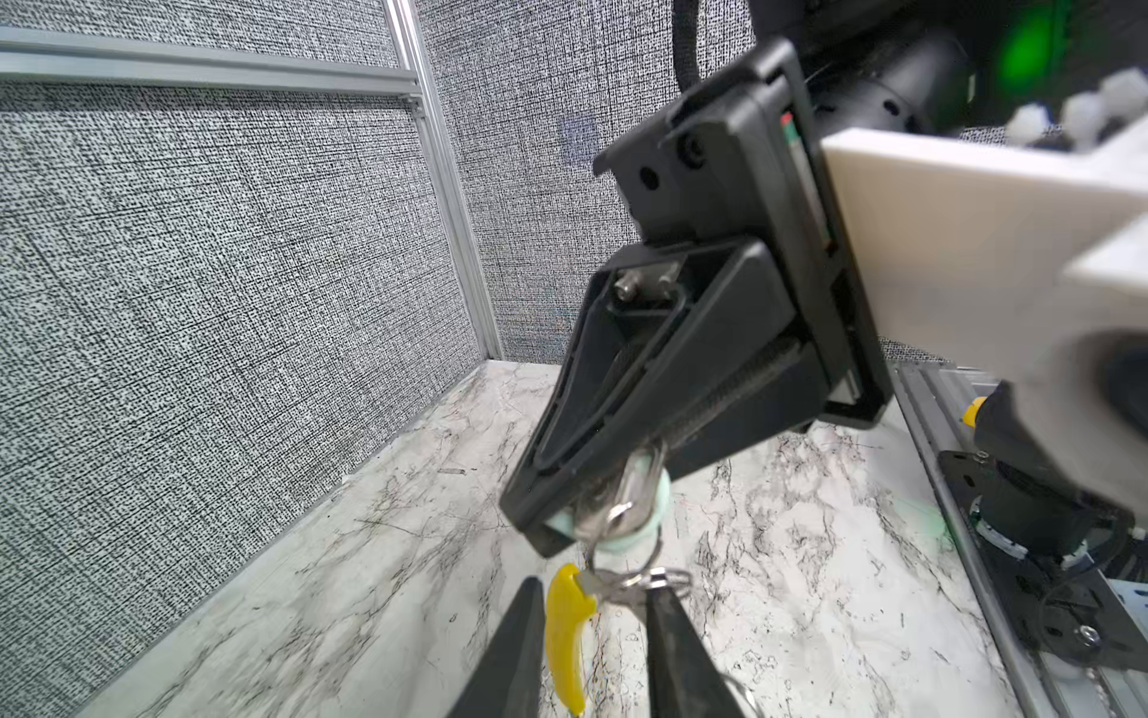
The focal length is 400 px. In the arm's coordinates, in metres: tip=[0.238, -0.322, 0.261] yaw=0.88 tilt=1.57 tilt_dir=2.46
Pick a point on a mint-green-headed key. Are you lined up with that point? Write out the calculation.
Mint-green-headed key: at (658, 504)
Where the gripper would land if lowered straight down: (588, 601)
Gap right in the picture ≈ 0.019 m
Gap up in the picture ≈ 0.001 m
Picture right, in the arm's axes = (cos(yaw), sin(yaw)) = (cos(0.88), sin(0.88)) = (0.637, 0.771)
Picture up, in the arm's axes = (-sin(yaw), cos(yaw)) = (-0.771, 0.637)
Move = gap right · picture right + gap up · picture up = 0.019 · (0.637, 0.771) + 0.001 · (-0.771, 0.637) = (0.011, 0.015) m
New position = tip + move = (0.238, -0.322) + (0.011, 0.015) = (0.249, -0.307) m
Length of the move = √(0.011² + 0.015²) = 0.019 m
Lined up (within 0.02 m)? 0.019 < 0.02, so yes
